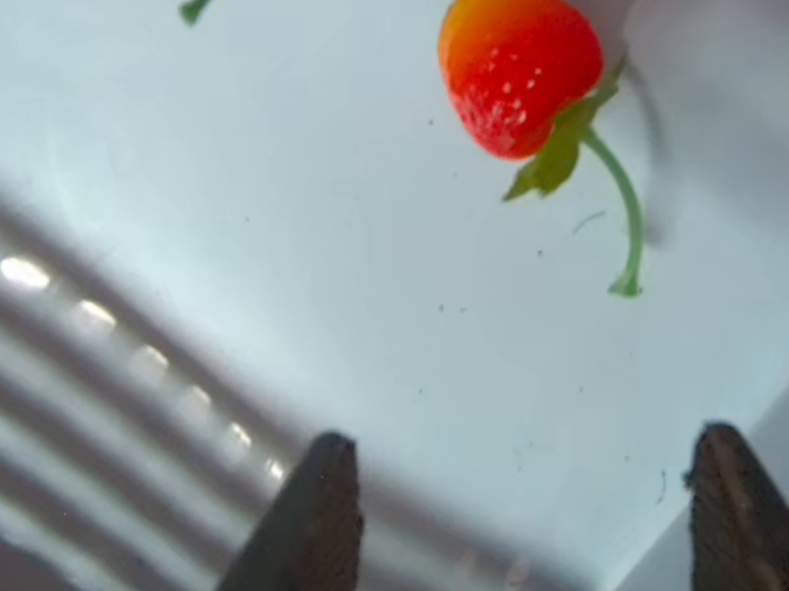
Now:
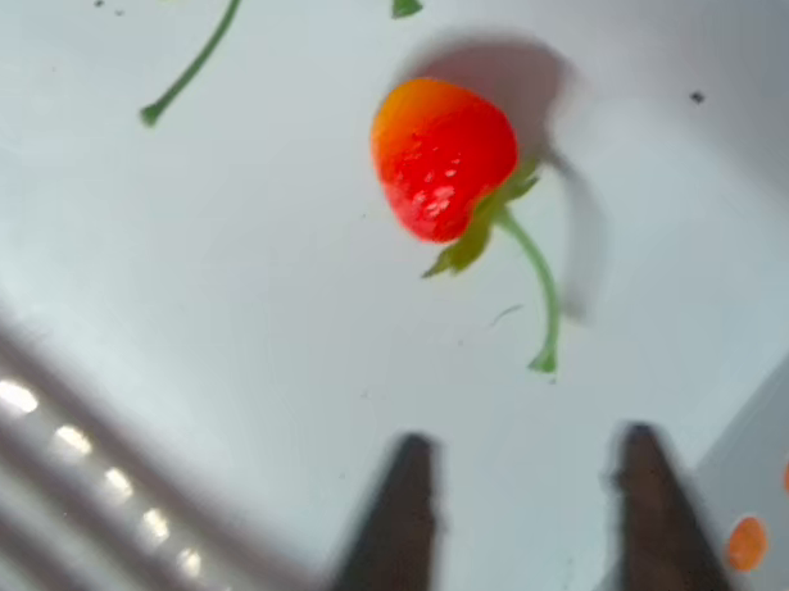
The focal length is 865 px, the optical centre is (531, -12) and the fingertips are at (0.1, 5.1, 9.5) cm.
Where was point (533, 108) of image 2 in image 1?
[614, 11]
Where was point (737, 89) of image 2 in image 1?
out of view
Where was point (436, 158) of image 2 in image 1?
[514, 68]
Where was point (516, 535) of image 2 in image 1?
[605, 449]
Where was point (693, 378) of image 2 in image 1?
out of view
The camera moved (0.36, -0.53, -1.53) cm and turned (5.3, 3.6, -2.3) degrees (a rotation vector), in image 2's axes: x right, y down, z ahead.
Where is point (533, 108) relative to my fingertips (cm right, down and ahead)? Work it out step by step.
Match in image 1: (614, 11)
Lens distortion: small, but non-square pixels can throw off triangulation
Depth by eye ≈ 15.5 cm
Right of the camera ≈ 0.0 cm
Down from the camera ≈ 2.0 cm
From the fingertips = (right, down, depth) - fingertips = (0.0, 2.0, 15.5) - (0.1, 5.1, 9.5) = (-0.1, -3.1, 6.0) cm
Would the fingertips close on that exact spot? no
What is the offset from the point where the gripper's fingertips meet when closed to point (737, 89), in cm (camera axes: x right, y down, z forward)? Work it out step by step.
Match in image 1: out of view, so can't triangulate
Depth by eye ≈ 16.0 cm
Right of the camera ≈ 3.8 cm
Down from the camera ≈ 1.7 cm
From the fingertips = (right, down, depth) - fingertips = (3.8, 1.7, 16.0) - (0.1, 5.1, 9.5) = (3.7, -3.4, 6.5) cm
Would the fingertips close on that exact spot? no
